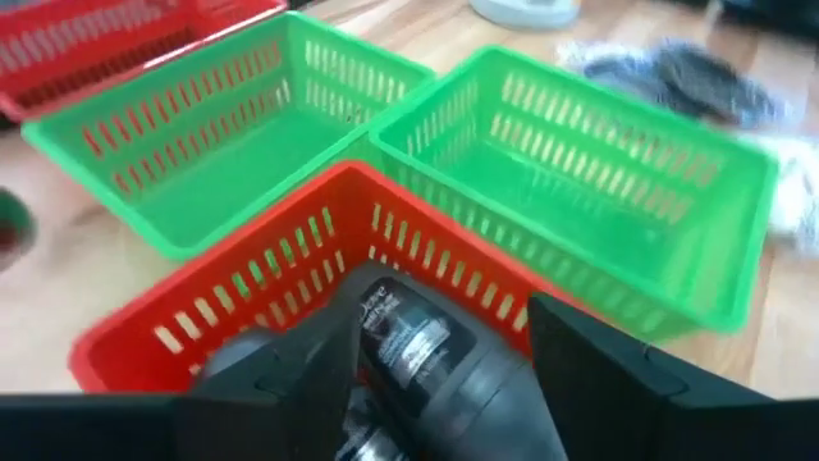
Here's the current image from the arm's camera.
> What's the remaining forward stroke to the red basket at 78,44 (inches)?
7.4 in
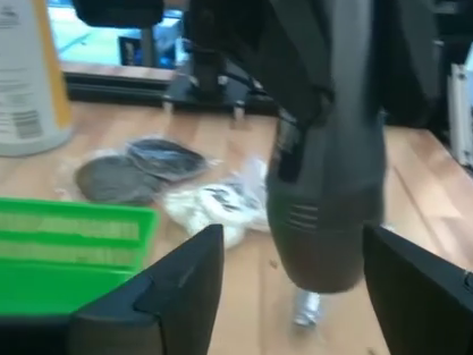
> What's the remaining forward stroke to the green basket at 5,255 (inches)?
5.6 in
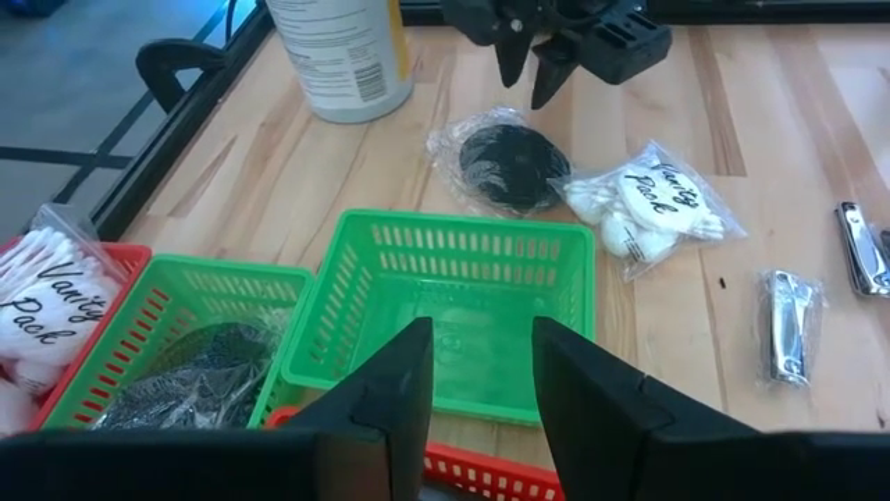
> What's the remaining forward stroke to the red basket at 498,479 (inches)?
2.2 in
